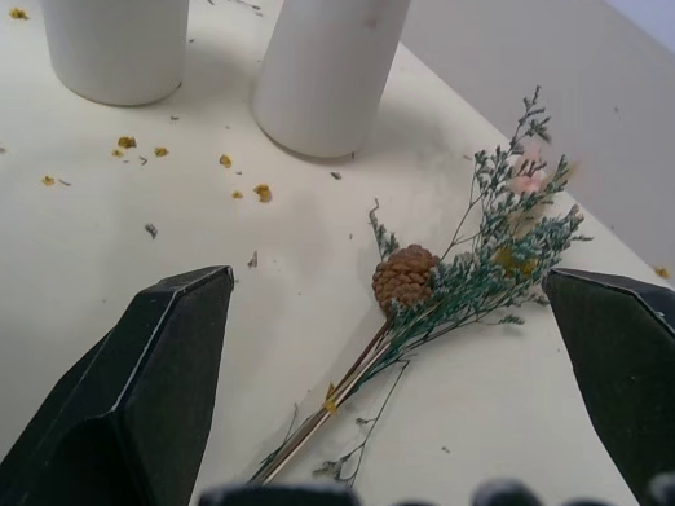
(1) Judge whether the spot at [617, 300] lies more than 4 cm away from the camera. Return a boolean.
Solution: true
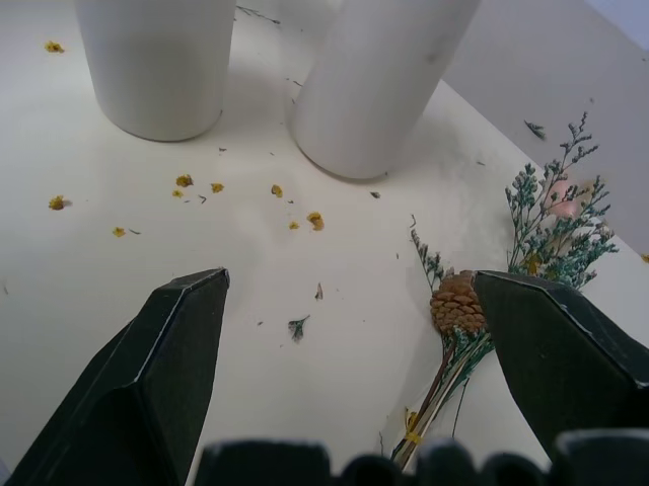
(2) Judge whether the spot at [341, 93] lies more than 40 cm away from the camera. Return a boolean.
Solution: false
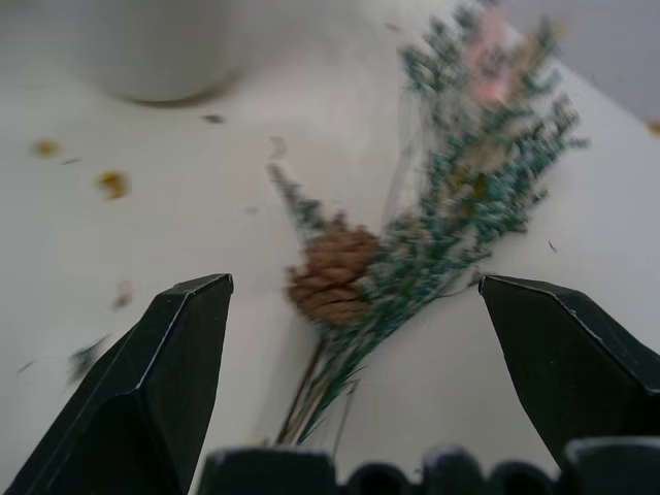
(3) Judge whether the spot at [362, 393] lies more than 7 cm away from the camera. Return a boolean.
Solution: true
